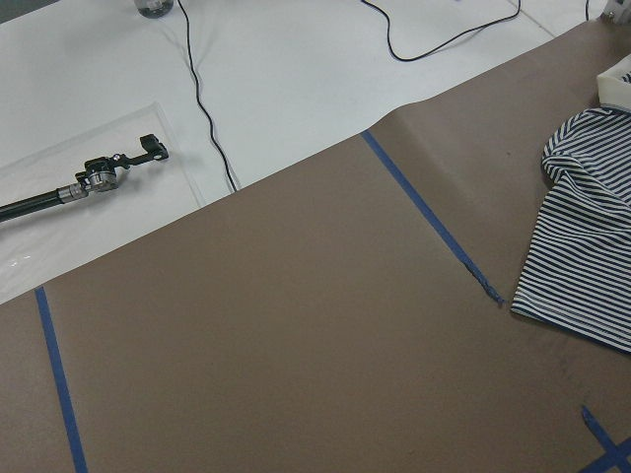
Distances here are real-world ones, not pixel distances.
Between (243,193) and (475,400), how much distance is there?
12.54 inches

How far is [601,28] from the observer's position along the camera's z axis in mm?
591

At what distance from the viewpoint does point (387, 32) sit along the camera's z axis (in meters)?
0.78

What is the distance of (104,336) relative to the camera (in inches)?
18.06

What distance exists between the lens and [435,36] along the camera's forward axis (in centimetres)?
76.7

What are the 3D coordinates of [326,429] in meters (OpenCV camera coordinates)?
(0.009, 0.166, 0.399)

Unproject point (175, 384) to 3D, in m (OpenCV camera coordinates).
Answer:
(-0.132, 0.137, 0.430)

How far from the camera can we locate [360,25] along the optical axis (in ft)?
2.61

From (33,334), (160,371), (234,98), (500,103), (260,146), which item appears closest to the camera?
(160,371)

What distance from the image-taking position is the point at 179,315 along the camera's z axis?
462 millimetres

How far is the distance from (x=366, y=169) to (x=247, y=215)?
14.3cm

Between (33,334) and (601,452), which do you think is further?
(33,334)

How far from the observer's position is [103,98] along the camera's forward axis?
0.77 metres

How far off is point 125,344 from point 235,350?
0.11 metres

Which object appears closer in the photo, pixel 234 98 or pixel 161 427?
pixel 161 427

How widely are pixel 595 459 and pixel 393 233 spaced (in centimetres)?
26.1

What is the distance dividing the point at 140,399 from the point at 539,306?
38.2 cm

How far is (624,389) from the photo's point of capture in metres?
0.39

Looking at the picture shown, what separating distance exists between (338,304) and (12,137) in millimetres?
633

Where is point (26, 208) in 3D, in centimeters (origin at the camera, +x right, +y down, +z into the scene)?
(-40.3, -4.3, 63.6)

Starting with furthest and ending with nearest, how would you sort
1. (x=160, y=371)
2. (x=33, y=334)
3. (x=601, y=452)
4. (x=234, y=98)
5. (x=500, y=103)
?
(x=234, y=98) > (x=500, y=103) > (x=33, y=334) > (x=160, y=371) > (x=601, y=452)

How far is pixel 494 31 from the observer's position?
76.0 centimetres

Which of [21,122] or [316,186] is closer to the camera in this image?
[316,186]
